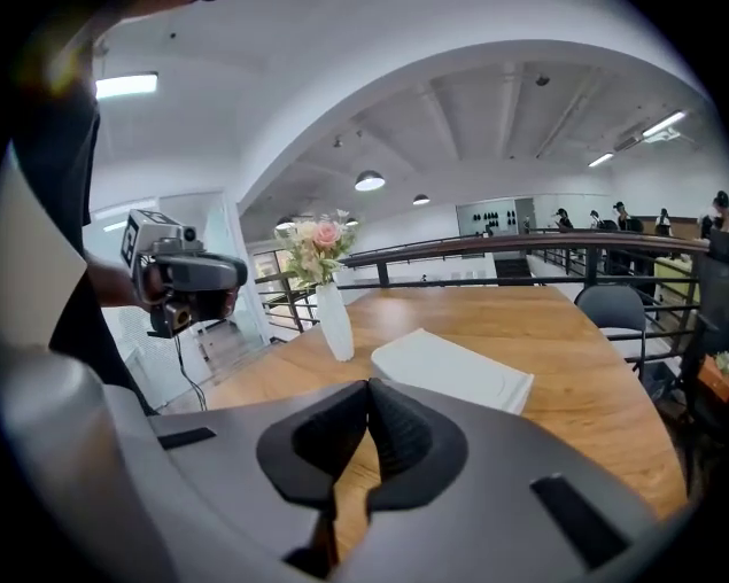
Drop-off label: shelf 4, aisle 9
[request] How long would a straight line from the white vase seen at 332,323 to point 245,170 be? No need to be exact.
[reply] The white vase seen at 332,323 and point 245,170 sit about 2.7m from each other.
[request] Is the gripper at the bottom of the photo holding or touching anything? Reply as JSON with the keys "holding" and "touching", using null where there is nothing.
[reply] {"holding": null, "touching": null}
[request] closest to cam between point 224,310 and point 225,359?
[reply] Comparing point 224,310 with point 225,359, the nearer to the camera is point 224,310.
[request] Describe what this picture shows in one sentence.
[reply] A gripper faces a wooden table with a white vase of flowers and a flat white item on it, while a person at the left holds a second device and others stand in the background beyond a railing.
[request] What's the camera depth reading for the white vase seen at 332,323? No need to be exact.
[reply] The estimated depth of the white vase seen at 332,323 from the camera is 0.4m.
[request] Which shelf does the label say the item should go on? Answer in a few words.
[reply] Shelf 4
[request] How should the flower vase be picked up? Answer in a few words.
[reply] Gently by its body, kept upright.
